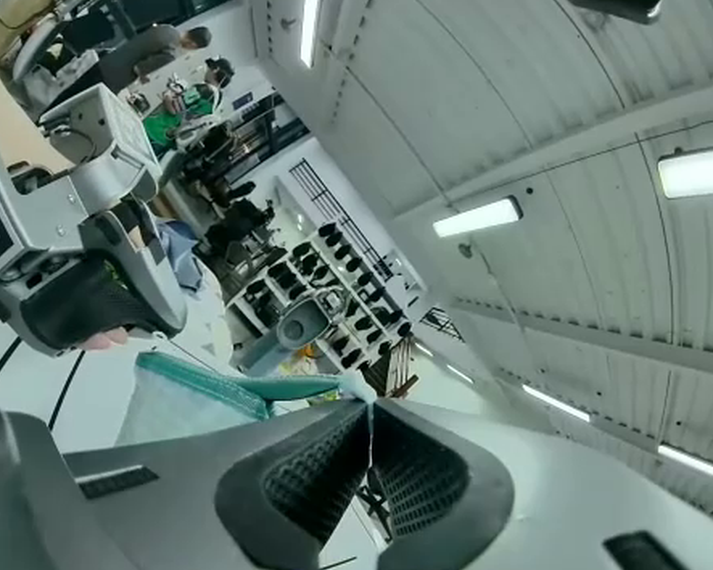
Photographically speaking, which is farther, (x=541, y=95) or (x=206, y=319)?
(x=541, y=95)

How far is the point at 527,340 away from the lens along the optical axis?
121.06 inches

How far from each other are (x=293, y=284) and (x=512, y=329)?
3.28m

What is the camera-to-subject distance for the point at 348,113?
297.5 centimetres

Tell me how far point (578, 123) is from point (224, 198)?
589.9 cm

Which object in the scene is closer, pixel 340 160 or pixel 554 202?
pixel 554 202

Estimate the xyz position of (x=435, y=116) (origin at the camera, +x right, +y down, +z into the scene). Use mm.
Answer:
(729, -1602, 1956)

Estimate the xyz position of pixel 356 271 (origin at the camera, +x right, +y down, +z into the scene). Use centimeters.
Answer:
(-0.3, -19.2, 343.2)

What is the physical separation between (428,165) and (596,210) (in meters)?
1.76

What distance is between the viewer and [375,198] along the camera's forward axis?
4.00 metres

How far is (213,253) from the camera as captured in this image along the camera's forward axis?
3.13 metres

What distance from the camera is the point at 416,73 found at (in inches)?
68.22

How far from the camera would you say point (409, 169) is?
2.88m

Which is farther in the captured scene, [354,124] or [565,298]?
[354,124]

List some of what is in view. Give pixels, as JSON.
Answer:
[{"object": "pouch", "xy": [197, 400]}]

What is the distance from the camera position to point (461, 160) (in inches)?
82.31

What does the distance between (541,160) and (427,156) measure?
1414mm

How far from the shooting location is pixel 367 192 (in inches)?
154.18
